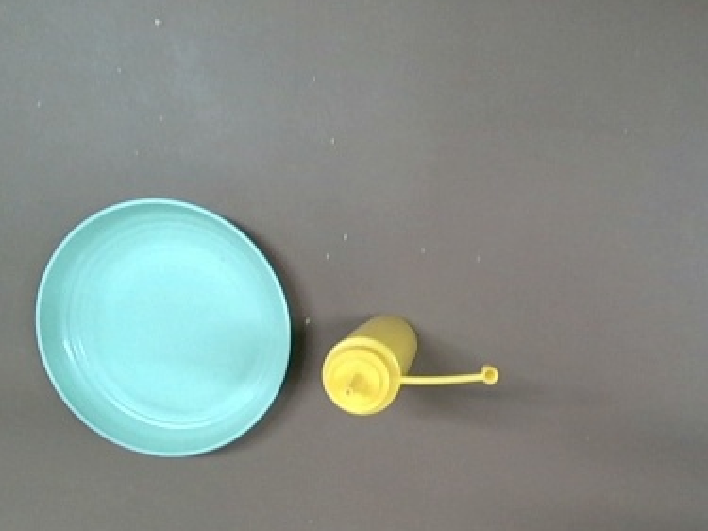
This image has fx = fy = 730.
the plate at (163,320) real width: 0.20 m
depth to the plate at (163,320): 0.57 m
